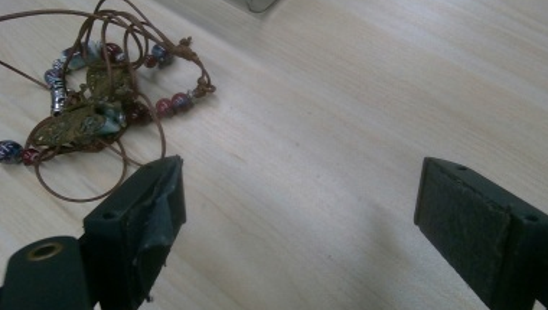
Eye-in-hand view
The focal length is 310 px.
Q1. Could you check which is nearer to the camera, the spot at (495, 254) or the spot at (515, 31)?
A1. spot at (495, 254)

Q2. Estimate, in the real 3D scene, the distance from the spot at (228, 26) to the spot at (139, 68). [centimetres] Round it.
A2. 5

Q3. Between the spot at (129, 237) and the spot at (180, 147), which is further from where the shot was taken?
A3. spot at (180, 147)

